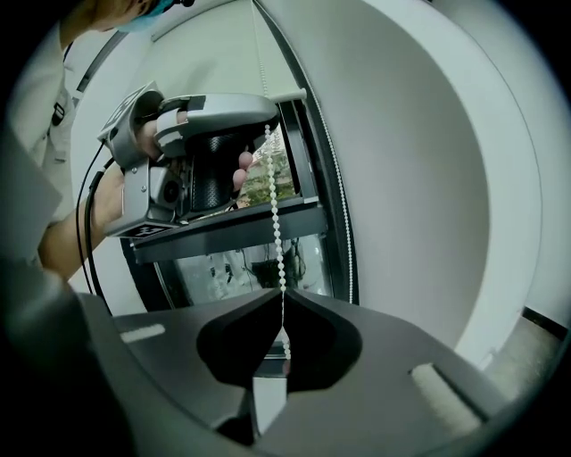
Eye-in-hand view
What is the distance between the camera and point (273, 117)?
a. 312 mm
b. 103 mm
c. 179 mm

b.

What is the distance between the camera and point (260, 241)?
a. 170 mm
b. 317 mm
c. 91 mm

b.

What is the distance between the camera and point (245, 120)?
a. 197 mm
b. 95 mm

b.

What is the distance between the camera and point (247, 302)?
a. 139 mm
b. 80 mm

b.

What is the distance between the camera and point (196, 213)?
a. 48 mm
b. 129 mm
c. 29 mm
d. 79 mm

b.

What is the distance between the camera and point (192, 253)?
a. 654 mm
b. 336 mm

b.

